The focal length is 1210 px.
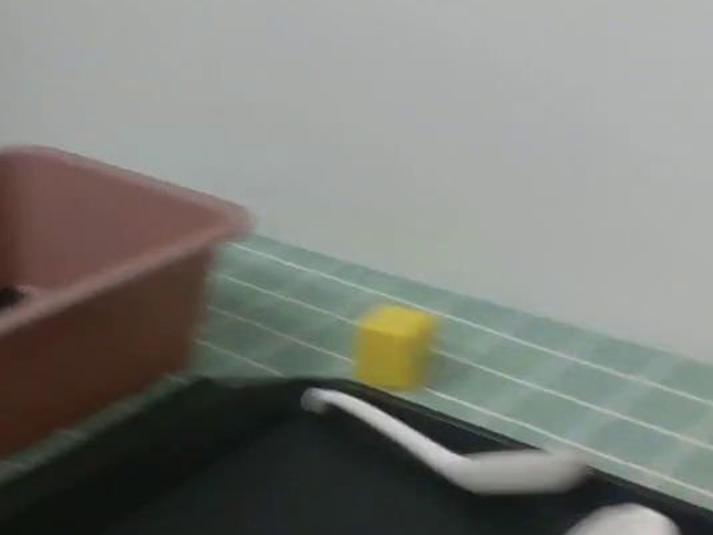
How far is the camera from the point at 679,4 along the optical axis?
618 mm

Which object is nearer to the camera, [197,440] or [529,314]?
[197,440]

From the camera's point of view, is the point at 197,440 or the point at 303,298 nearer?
the point at 197,440

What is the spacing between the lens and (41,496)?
1.608ft

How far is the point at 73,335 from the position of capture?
21.82 inches

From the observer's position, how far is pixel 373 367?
641 millimetres

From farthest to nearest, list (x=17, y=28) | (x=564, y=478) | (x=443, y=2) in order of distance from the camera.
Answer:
(x=17, y=28), (x=443, y=2), (x=564, y=478)

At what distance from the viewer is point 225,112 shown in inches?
32.59

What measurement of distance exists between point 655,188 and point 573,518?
8.10 inches

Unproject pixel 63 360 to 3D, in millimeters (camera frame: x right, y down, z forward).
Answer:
(-138, 44, 557)

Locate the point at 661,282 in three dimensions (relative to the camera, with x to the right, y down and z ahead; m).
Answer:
(0.164, 0.009, 0.674)

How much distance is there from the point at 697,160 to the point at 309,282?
25.0 cm

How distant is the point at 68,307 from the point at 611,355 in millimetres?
308

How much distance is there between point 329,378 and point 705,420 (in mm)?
188

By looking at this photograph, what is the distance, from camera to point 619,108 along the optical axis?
65.5 centimetres

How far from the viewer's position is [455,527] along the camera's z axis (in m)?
0.523

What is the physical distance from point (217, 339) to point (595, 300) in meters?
0.217

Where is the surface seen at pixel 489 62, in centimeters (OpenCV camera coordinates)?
(7.3, -11.3, 69.0)

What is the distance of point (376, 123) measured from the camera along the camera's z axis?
2.467 feet

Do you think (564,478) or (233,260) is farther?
(233,260)

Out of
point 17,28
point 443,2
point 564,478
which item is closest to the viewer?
point 564,478

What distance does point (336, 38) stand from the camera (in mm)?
749

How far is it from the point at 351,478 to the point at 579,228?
0.220m
